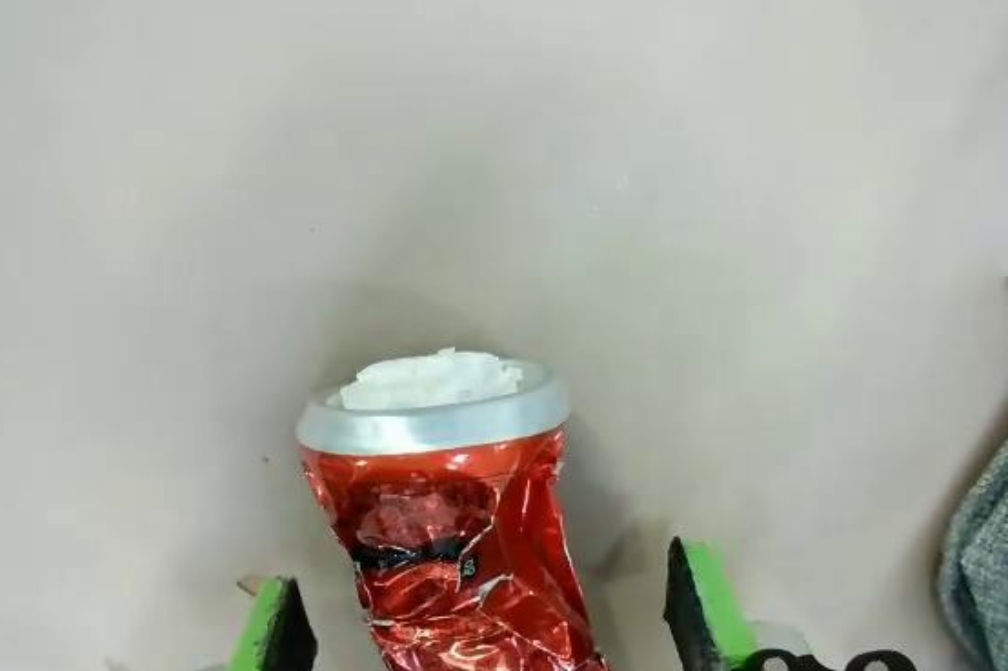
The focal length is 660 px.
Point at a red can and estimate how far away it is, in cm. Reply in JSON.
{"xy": [446, 573], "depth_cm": 11.5}
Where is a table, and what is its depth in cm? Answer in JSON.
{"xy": [146, 230], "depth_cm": 13.5}
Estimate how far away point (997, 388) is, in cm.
14.5
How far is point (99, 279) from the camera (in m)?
0.138
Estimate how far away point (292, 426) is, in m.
0.148
